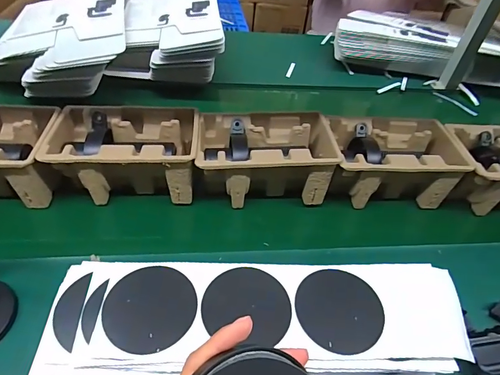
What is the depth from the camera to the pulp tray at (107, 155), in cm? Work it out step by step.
Edge pixels: (35, 154), (195, 157)
Physical span across the view ≈ 26.5 cm
Span in pixels = √((195 − 35)² + (157 − 154)²) = 160 px
Focal length ≈ 350 px
Depth = focal length × physical span / span in pixels = 350 × 26.5 / 160 = 58.0 cm
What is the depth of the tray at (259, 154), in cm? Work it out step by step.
Edge pixels: (194, 161), (341, 159)
Physical span across the view ≈ 25.4 cm
Span in pixels = √((341 − 194)² + (161 − 159)²) = 147 px
Depth = focal length × physical span / span in pixels = 350 × 25.4 / 147 = 60.5 cm
